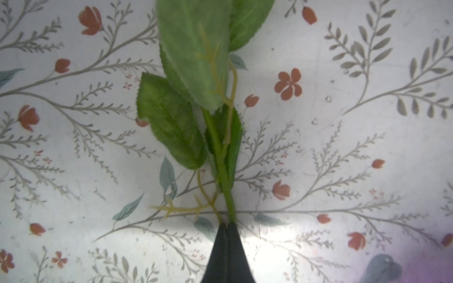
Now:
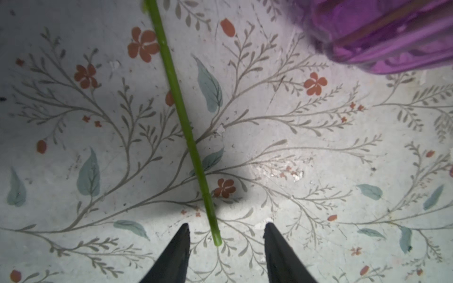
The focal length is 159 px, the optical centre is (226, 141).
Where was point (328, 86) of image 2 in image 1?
out of view
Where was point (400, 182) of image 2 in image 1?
out of view
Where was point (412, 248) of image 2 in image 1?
out of view
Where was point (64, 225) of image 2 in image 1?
out of view
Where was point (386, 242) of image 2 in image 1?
out of view
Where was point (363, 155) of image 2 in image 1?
out of view
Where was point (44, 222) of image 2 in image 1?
out of view
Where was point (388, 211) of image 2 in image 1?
out of view
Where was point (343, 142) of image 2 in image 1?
out of view
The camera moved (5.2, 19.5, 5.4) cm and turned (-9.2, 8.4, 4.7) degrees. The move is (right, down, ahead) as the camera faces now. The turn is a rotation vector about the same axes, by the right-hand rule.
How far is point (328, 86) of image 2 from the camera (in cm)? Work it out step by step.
Same point in image 1: out of view, so can't triangulate
Depth by eye ≈ 10.3 cm
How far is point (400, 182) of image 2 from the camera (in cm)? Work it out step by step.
Same point in image 1: out of view, so can't triangulate
Depth by eye ≈ 12.6 cm
